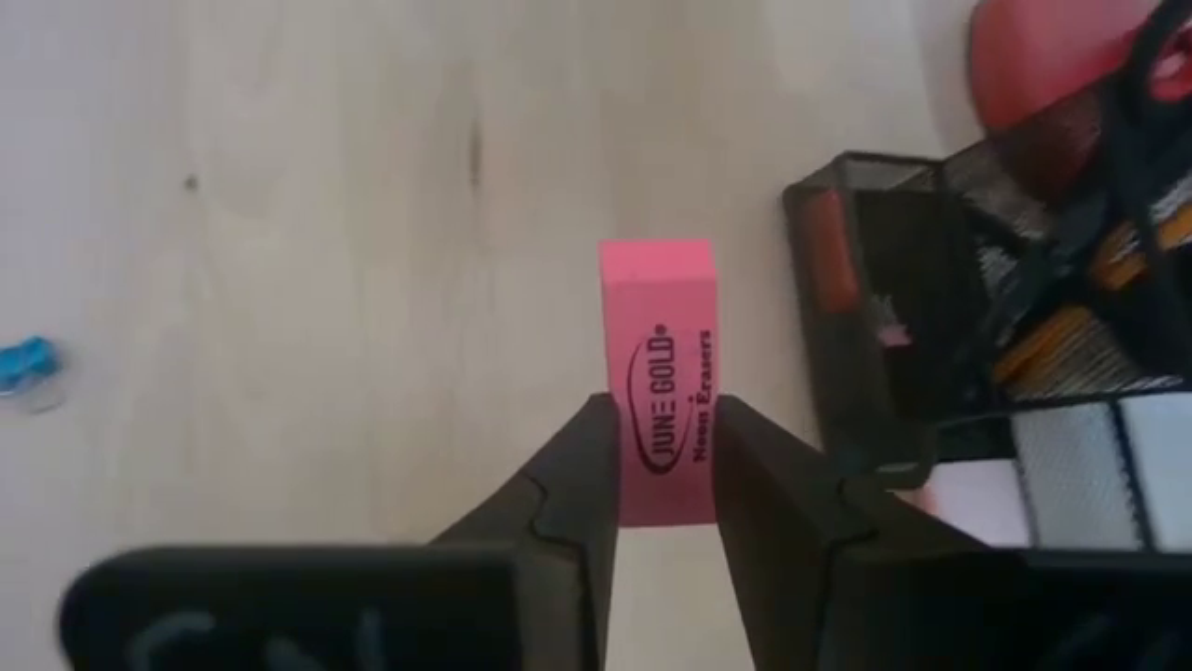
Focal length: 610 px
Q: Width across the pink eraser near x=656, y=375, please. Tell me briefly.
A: 1.8 centimetres
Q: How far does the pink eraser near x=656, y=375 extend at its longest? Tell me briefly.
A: I make the pink eraser near x=656, y=375 about 5.0 centimetres.
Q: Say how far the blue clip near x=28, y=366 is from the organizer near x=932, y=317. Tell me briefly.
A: ~30.6 centimetres
